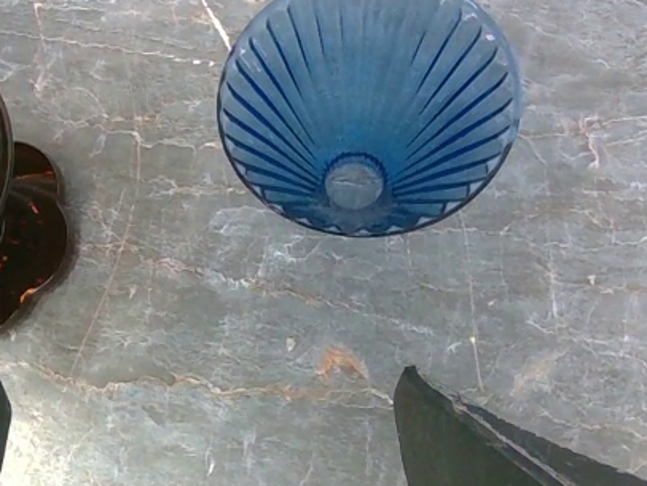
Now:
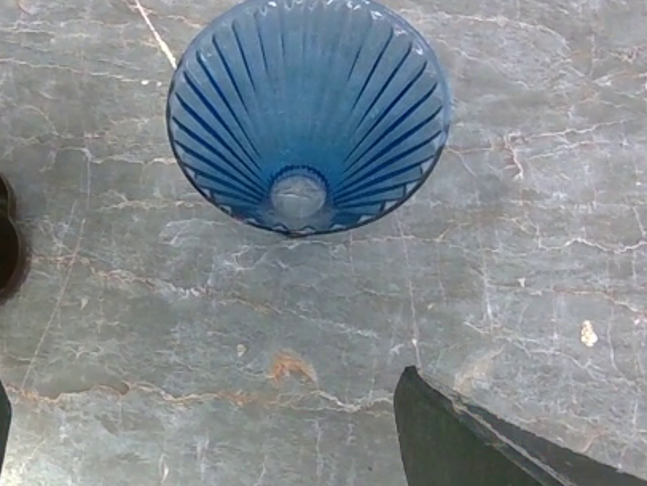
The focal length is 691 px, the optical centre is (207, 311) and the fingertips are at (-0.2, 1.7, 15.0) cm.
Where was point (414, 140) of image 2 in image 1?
[482, 132]
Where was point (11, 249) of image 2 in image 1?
[61, 236]
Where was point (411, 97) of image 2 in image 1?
[480, 85]
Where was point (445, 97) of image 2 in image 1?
[516, 82]
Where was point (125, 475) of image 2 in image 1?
[171, 467]
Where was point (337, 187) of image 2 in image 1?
[395, 177]
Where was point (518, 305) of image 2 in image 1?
[587, 303]
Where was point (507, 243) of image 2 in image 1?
[577, 236]
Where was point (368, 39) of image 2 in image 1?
[436, 18]
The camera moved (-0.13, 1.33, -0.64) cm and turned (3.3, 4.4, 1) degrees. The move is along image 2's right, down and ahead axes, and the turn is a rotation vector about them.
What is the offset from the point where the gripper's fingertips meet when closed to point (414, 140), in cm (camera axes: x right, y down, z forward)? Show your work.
Match in image 1: (482, 132)
Lens distortion: small
With the camera's turn undone = (482, 132) rotated by (-3.3, -4.4, -1) degrees = (416, 174)
Disparity in y = 174 - 140 = 34 px
Pixels from centre = 174 - 311 = -137 px
Depth = (focal length * move down - pixels from centre * move ahead) / disparity = (691 * 1.33 - (-137) * (-0.64)) / 34 = (919.03 - 87.68) / 34 = 831.35 / 34 = 24.5 cm
Right of the camera = (x - centre x) * depth / focal length = (414 - 207) * 24.5 / 691 = 7.3 cm
Down from the camera = (y - centre y) * depth / focal length = (140 - 311) * 24.5 / 691 = -6.1 cm
From the fingertips = (right, down, depth) - fingertips = (7.3, -6.1, 24.5) - (-0.2, 1.7, 15.0) = (7.5, -7.8, 9.5) cm
Between the fingers? no
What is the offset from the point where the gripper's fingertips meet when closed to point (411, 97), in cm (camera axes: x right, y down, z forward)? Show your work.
Match in image 1: (480, 85)
Lens distortion: small
With the camera's turn undone = (480, 85) rotated by (-3.3, -4.4, -1) degrees = (413, 130)
Disparity in y = 130 - 97 = 33 px
Pixels from centre = 130 - 311 = -181 px
Depth = (focal length * move down - pixels from centre * move ahead) / disparity = (691 * 1.33 - (-181) * (-0.64)) / 33 = (919.03 - 115.84) / 33 = 803.19 / 33 = 24.3 cm
Right of the camera = (x - centre x) * depth / focal length = (411 - 207) * 24.3 / 691 = 7.2 cm
Down from the camera = (y - centre y) * depth / focal length = (97 - 311) * 24.3 / 691 = -7.5 cm
From the fingertips = (right, down, depth) - fingertips = (7.2, -7.5, 24.3) - (-0.2, 1.7, 15.0) = (7.4, -9.2, 9.3) cm
Between the fingers? no
